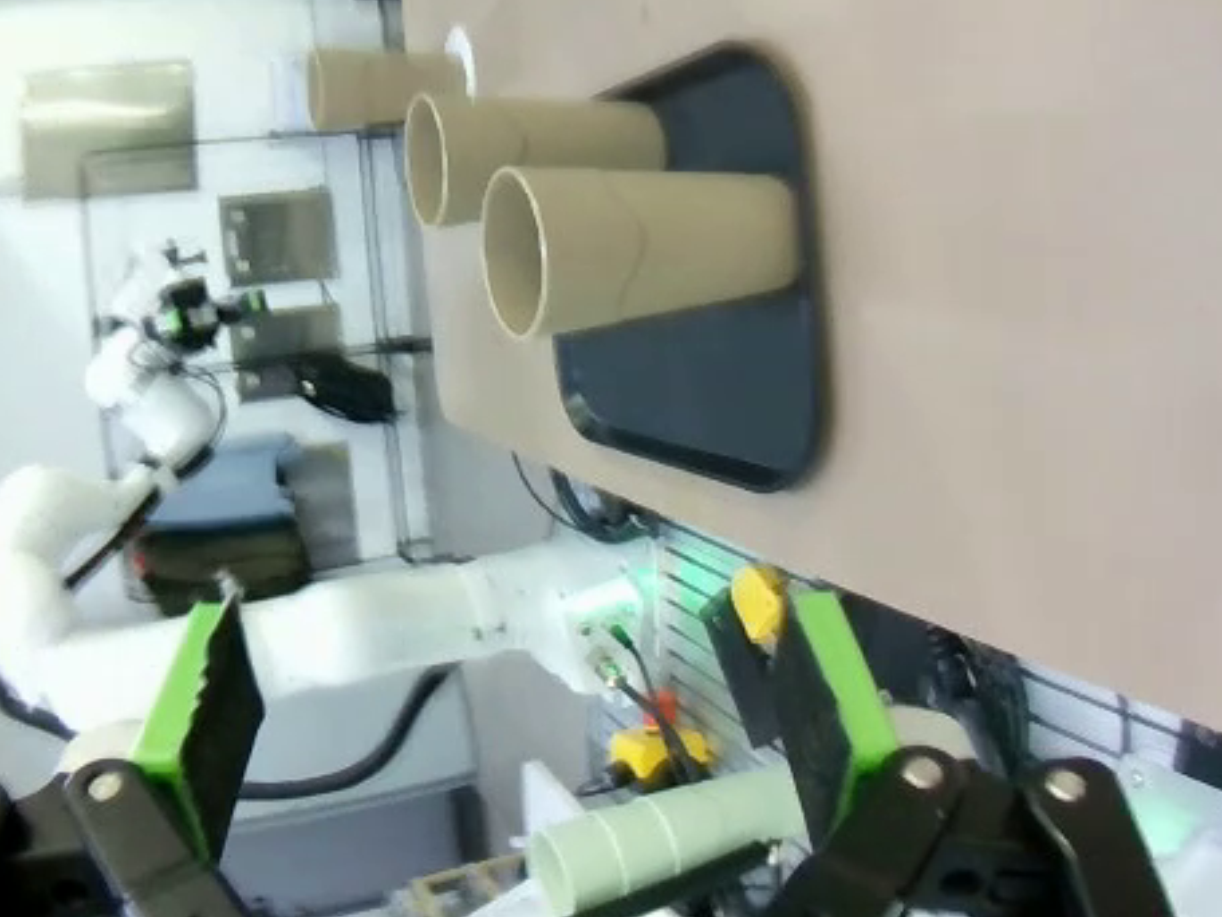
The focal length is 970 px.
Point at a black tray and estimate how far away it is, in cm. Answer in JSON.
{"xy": [711, 390], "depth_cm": 61.7}
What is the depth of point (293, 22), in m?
4.298
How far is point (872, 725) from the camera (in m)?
0.103
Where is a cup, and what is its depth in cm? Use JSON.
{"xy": [462, 140], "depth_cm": 56.4}
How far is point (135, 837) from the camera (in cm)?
8.5
